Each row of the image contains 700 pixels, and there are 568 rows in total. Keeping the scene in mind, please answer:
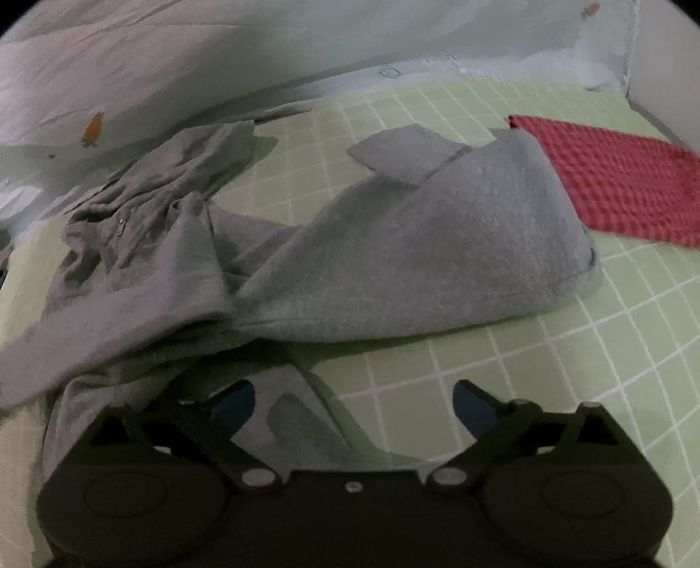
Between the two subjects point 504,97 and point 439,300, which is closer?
point 439,300

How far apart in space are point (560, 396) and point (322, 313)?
140mm

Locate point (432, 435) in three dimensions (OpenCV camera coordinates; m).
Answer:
(0.036, 0.063, 0.151)

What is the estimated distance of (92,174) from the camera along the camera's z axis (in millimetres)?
383

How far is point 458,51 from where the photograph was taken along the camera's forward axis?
36.2cm

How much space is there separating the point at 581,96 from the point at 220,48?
52.0cm

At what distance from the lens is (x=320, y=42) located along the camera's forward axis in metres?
0.320

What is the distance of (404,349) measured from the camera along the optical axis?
17.9 cm

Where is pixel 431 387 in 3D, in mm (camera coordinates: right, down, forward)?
(38, 41, 165)

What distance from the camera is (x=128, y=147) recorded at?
0.360m

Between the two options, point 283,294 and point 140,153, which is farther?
point 140,153

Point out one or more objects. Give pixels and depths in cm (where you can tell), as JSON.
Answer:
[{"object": "grey hooded sweatshirt", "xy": [394, 245]}, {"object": "green checked sheet", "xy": [569, 350], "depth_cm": 16.1}, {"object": "red checked cloth", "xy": [626, 184], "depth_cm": 20.2}]

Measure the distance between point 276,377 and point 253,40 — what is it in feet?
1.305

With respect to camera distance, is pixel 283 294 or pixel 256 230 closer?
pixel 283 294

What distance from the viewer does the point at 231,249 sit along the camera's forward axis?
0.752 feet

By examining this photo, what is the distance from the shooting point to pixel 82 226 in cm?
29.3

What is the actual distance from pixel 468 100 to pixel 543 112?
0.326 ft

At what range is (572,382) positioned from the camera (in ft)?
0.493
